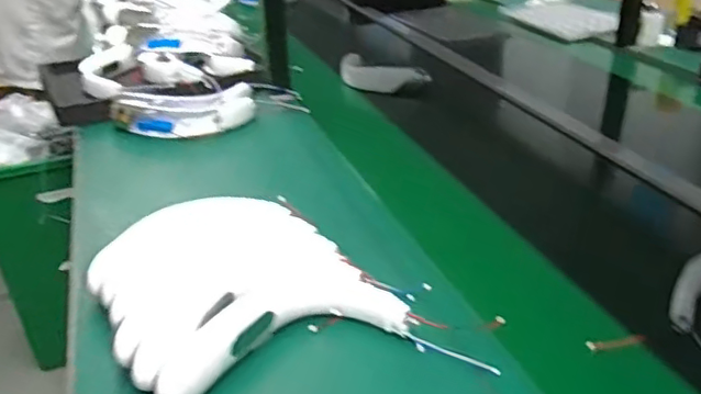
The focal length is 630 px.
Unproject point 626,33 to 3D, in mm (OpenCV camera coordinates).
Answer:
(704, -416, 1534)

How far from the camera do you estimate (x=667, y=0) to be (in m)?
1.66

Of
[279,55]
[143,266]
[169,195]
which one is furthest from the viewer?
[279,55]

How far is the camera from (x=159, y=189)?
949mm

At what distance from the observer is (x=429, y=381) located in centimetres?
60.6

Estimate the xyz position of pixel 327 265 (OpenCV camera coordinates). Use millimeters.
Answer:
(-22, 72, 693)

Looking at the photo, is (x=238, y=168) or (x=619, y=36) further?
(x=619, y=36)

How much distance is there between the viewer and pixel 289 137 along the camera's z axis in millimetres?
1111

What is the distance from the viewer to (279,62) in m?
1.23

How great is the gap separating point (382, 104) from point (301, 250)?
716 mm

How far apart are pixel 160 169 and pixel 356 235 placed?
342mm

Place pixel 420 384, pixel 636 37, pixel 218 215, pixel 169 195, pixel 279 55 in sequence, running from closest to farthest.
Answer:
pixel 420 384, pixel 218 215, pixel 169 195, pixel 279 55, pixel 636 37

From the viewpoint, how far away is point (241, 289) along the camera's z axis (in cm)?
66.7

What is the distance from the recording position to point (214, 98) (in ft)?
3.82

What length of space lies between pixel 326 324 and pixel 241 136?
0.54 m

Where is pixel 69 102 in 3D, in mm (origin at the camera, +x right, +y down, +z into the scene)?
(-521, -180, 1223)

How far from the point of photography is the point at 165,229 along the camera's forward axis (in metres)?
0.72

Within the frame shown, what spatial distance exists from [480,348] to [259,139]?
0.61m

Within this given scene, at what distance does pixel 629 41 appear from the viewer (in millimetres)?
1547

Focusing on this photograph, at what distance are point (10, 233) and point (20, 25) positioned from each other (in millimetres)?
675

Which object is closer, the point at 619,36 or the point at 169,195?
the point at 169,195

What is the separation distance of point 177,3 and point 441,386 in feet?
4.30
